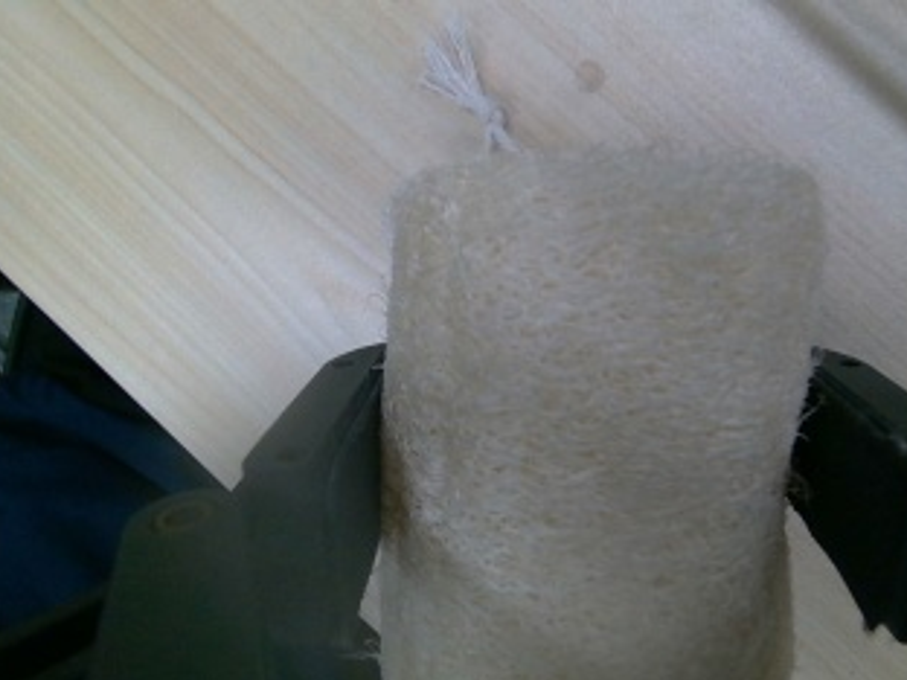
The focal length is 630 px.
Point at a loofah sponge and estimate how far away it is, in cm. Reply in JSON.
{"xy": [606, 271], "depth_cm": 6.7}
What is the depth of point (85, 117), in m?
0.168
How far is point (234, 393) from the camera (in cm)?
17.6
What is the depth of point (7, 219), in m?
0.185
